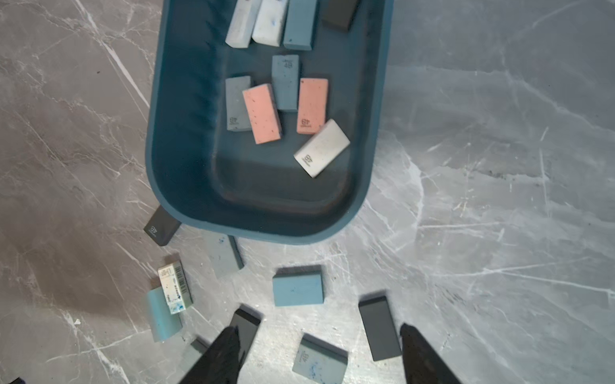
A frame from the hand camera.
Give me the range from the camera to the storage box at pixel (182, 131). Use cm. Close to 22.7 cm.
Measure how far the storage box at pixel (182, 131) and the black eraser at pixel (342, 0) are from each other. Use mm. Close to 171 mm.
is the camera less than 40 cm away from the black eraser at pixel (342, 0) yes
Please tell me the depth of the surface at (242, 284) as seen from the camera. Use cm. The camera is 25.7 cm from the surface at (242, 284).
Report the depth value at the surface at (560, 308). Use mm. It's roughly 205 mm from the lens.
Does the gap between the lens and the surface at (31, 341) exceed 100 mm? yes
